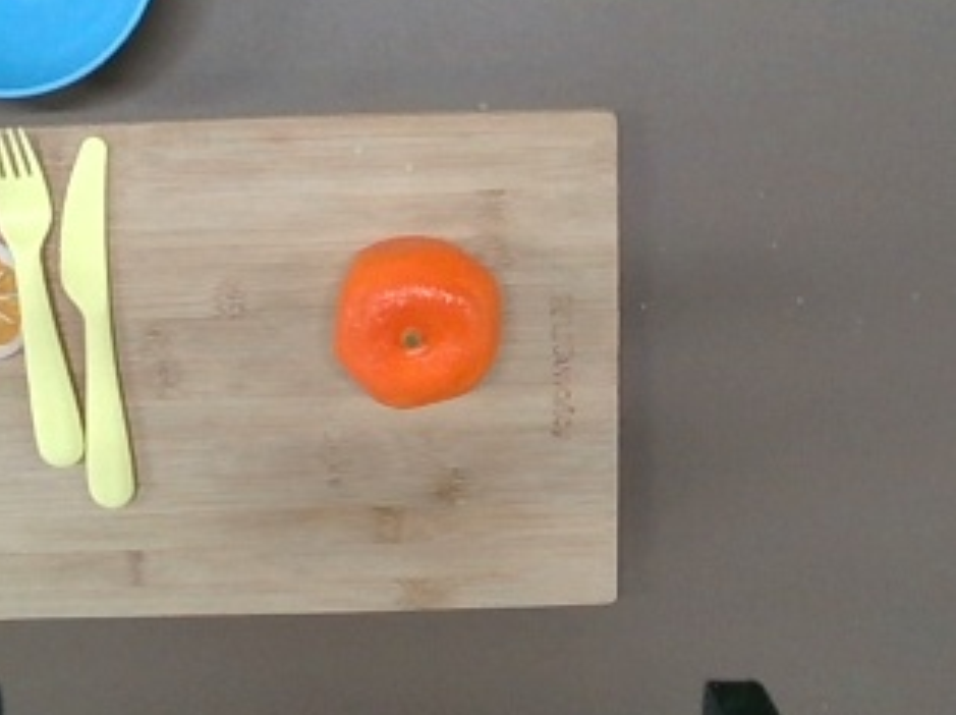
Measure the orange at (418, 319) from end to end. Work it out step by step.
Physical size ~ 7.2 cm
Edges: (408, 406), (429, 239)
Size in pixels = sqrt((429 - 408)**2 + (406 - 239)**2) = 168 px
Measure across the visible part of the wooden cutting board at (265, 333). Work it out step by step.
Physical size ~ 23.7 cm
Edges: (260, 122), (272, 613)
Size in pixels = sqrt((272 - 260)**2 + (613 - 122)**2) = 491 px
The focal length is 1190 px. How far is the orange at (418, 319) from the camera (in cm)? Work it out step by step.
Distance from the camera = focal length * physical size / size in pixels = 1190 * 7.2 / 168 = 51.0 cm
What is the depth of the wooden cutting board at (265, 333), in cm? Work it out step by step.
Distance from the camera = focal length * physical size / size in pixels = 1190 * 23.7 / 491 = 57.4 cm
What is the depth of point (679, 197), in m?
0.552
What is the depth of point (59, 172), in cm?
53.3
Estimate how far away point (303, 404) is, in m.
0.555
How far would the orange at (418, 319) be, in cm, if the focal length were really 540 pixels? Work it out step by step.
Distance from the camera = focal length * physical size / size in pixels = 540 * 7.2 / 168 = 23.1 cm
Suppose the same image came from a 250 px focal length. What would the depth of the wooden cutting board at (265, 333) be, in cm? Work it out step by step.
Distance from the camera = focal length * physical size / size in pixels = 250 * 23.7 / 491 = 12.1 cm
